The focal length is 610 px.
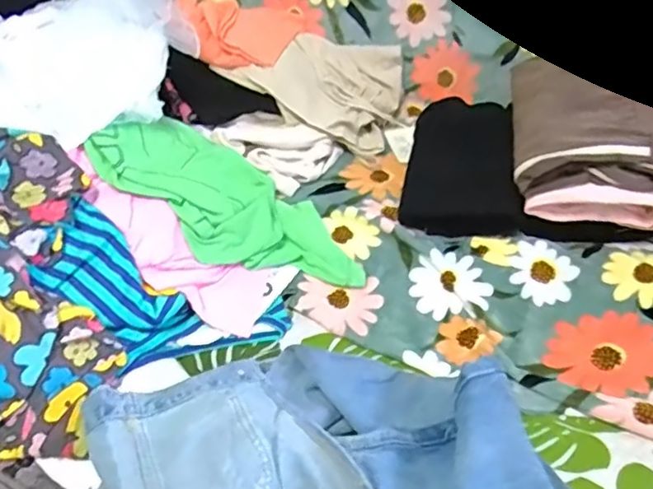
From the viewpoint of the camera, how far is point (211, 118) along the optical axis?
1017 mm

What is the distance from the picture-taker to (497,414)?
57.9 centimetres

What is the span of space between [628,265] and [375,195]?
35.7 cm

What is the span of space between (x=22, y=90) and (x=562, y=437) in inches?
31.19

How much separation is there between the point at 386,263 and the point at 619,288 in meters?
0.29

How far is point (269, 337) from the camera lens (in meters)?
0.76

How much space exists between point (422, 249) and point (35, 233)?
484mm

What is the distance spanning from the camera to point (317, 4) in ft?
3.45

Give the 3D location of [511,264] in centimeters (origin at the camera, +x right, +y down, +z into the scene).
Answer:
(24.5, 2.7, 80.5)

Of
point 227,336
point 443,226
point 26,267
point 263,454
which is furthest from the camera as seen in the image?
point 443,226

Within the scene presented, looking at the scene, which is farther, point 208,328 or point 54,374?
point 208,328

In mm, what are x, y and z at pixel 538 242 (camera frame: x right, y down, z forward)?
(284, -3, 811)

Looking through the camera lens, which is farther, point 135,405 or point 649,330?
point 649,330

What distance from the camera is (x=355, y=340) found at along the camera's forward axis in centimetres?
75.5

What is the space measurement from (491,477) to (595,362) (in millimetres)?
230

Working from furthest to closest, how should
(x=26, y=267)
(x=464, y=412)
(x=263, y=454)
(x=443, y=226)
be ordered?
1. (x=443, y=226)
2. (x=26, y=267)
3. (x=464, y=412)
4. (x=263, y=454)

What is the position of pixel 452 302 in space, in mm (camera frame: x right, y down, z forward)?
(161, 75, 779)

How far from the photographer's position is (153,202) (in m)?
0.77

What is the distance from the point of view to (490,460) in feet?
1.81

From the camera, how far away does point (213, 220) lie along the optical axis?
79.7cm

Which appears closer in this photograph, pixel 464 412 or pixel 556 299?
pixel 464 412

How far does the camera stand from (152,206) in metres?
0.77

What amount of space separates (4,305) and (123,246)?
0.485 ft
